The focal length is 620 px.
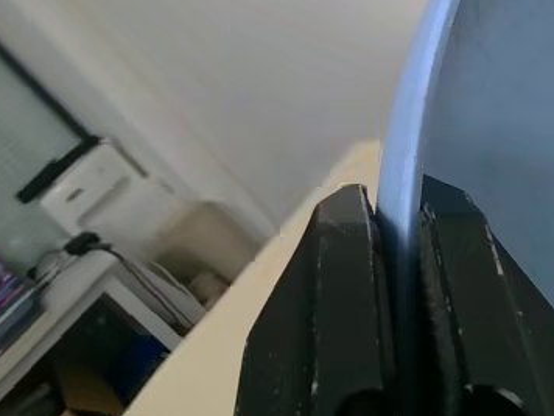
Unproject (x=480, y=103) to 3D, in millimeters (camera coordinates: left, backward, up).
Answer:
(-40, -118, 21)

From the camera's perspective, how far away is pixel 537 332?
64 mm

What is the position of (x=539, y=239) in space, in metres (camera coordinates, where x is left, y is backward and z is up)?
(-0.056, -0.127, -0.007)

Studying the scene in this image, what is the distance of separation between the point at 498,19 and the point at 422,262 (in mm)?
69

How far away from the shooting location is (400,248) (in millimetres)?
76

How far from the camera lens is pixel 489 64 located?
4.68 inches

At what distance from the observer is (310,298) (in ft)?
0.230

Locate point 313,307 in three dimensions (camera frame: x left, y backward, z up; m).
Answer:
(-0.004, -0.068, -0.011)

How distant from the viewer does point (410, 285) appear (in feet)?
0.246

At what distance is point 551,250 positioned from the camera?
0.130m

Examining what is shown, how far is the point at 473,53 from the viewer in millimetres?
115

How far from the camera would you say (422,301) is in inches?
2.82

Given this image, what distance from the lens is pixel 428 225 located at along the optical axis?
7.4 cm
